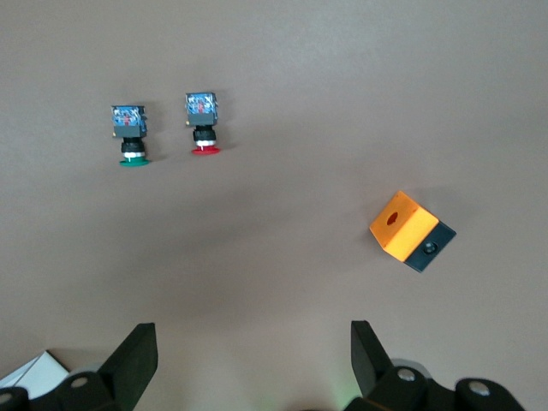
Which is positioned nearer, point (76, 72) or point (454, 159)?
point (76, 72)

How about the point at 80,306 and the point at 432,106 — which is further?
the point at 80,306

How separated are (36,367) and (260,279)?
400mm

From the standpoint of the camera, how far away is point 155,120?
17.58 inches

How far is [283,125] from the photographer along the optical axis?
1.473ft

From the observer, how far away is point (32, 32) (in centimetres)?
40.9

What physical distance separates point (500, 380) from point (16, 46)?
926mm

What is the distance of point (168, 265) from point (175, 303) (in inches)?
2.80

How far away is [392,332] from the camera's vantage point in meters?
0.568

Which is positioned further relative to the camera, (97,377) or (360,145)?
(360,145)

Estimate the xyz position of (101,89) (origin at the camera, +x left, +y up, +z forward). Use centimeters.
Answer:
(23.0, 15.5, 43.2)

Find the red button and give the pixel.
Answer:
(203, 125)

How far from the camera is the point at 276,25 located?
0.407 m

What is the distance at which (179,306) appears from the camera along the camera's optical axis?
0.548 metres

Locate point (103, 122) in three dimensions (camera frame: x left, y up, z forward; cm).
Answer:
(23.5, 11.4, 44.7)

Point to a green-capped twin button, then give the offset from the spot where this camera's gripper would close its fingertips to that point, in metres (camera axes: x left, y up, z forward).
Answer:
[130,138], offset (0.180, 0.150, 0.269)

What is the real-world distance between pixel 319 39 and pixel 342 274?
13.41 inches

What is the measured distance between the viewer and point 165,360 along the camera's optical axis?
58.8 cm

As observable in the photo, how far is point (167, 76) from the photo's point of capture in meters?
0.428
